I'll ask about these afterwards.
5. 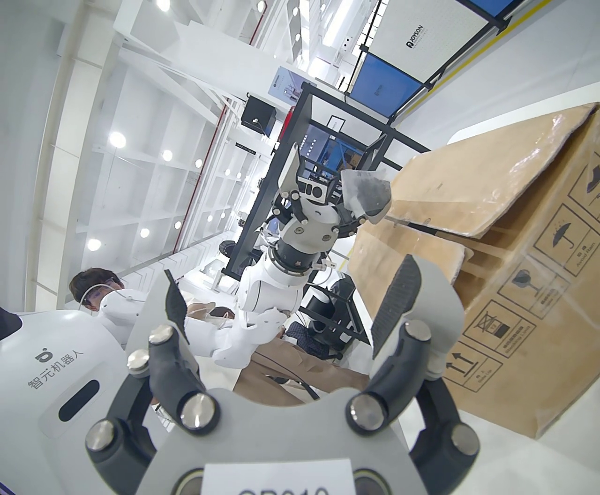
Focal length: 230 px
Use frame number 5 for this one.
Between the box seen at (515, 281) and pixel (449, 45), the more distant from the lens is pixel (449, 45).
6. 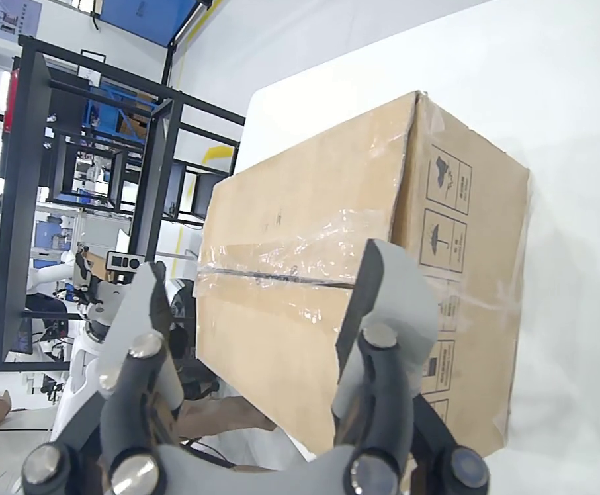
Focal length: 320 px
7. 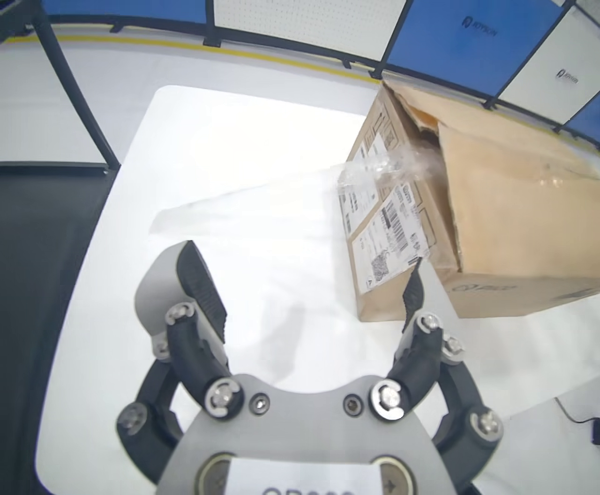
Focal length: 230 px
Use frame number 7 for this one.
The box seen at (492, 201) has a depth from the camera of 17.5 cm.
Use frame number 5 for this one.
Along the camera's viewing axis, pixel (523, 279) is 14.9 cm out.
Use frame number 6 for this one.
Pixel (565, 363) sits 24.8 cm from the camera.
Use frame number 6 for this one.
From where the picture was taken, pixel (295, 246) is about 26.2 cm away.
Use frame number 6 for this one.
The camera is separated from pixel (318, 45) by 160.4 cm.
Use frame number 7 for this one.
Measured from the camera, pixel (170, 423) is 6.7 cm away.
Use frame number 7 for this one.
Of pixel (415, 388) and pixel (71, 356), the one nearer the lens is pixel (415, 388).
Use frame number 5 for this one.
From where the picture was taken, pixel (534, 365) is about 16.3 cm away.
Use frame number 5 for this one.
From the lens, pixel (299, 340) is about 137.5 cm away.
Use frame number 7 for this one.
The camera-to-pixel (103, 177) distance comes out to 47.9 cm.
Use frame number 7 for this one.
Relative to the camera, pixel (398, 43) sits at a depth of 183.1 cm.
